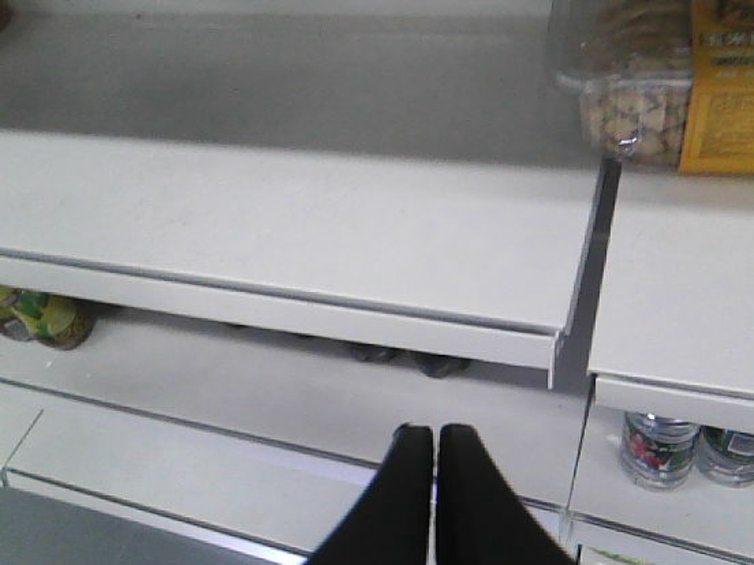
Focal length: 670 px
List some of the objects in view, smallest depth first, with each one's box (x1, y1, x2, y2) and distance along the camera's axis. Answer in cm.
- glass jar: [620, 412, 701, 490]; 57.6 cm
- glass jar: [411, 351, 471, 379]; 74.0 cm
- glass jar: [347, 343, 400, 363]; 77.4 cm

